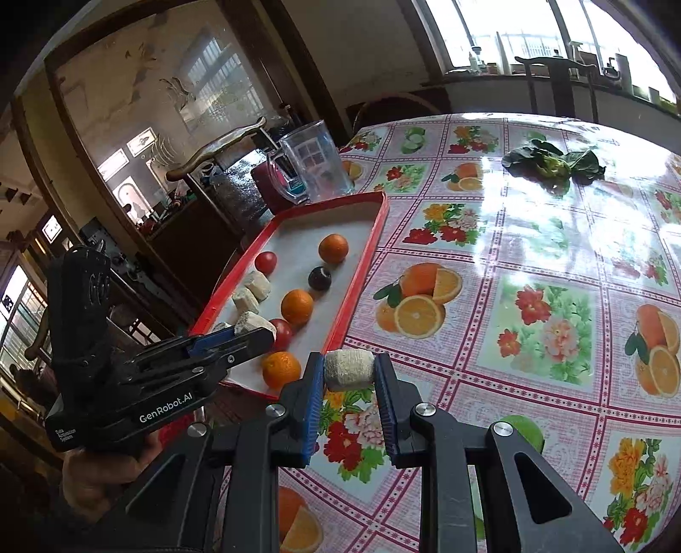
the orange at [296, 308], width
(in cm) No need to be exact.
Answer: That'd be about 3 cm.
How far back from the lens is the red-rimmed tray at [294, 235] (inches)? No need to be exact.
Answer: 16 in or so.
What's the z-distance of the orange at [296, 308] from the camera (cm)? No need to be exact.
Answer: Somewhere near 25 cm.
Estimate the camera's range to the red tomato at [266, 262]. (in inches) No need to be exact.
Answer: Somewhere near 14 in.
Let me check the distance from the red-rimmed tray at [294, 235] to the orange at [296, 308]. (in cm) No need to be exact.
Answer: That's roughly 20 cm.
